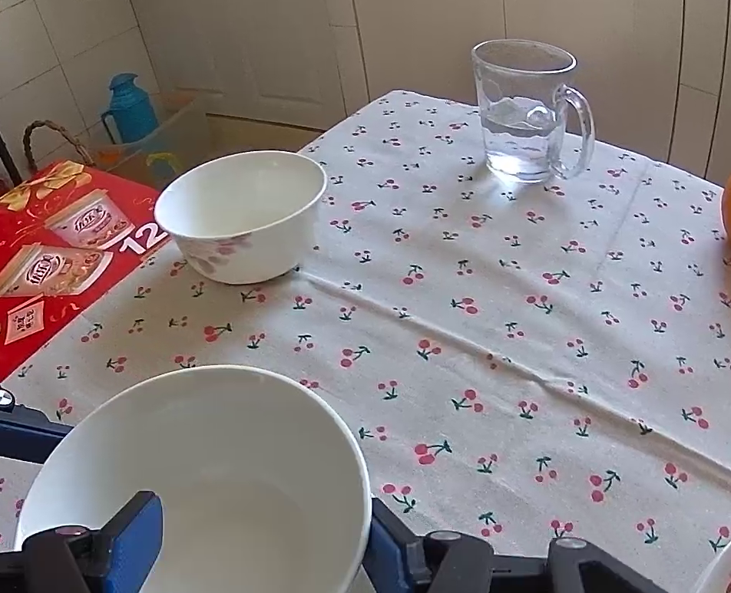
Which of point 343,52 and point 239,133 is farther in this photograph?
point 239,133

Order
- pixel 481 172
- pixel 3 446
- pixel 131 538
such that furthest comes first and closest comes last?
pixel 481 172 → pixel 3 446 → pixel 131 538

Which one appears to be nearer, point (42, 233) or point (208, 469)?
point (208, 469)

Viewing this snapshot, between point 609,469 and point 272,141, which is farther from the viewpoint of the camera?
point 272,141

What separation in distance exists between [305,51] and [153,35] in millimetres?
617

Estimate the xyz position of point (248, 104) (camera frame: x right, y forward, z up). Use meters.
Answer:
(-0.336, 1.663, 0.595)

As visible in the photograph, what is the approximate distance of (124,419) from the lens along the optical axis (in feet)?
0.526

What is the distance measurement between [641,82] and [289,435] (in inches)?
43.58

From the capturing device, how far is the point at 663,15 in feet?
2.840

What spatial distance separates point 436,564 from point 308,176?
31.0 cm

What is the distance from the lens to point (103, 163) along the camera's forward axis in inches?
57.44

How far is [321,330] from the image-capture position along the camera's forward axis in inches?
13.01

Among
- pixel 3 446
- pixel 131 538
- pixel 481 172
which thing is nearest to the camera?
pixel 131 538

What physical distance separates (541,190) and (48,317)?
15.78 inches

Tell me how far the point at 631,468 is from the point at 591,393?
0.155 ft

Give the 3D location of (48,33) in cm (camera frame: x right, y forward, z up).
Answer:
(-89.4, 140.2, 83.5)

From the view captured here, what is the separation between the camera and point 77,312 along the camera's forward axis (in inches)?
15.96

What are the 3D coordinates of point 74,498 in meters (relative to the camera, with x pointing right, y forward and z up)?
(-0.086, 0.147, -0.059)

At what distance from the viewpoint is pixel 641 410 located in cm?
27.2

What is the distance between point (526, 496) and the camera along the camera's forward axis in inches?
9.53

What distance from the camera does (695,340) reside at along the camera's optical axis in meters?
0.305

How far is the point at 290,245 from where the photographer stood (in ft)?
1.115

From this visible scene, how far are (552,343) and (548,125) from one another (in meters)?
0.179
